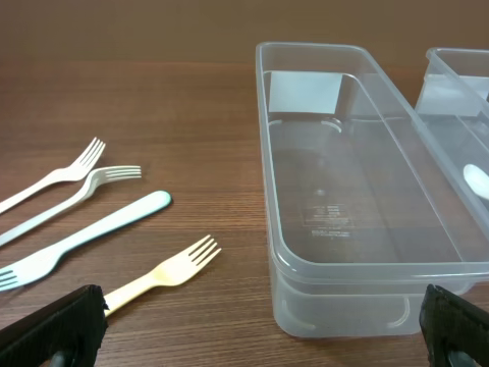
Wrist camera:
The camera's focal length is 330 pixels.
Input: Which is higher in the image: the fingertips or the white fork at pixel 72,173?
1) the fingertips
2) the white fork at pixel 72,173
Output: 2
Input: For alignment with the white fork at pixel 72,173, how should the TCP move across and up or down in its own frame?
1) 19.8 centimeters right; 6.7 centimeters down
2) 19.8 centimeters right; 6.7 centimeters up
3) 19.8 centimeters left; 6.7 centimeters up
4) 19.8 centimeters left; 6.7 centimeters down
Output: 4
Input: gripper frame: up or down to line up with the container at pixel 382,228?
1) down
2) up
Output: 1
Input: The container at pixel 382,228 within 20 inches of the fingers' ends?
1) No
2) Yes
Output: 2
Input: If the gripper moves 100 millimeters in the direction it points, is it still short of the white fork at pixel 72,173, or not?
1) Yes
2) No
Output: 1
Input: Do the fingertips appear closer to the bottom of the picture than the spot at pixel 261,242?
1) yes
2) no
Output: 1
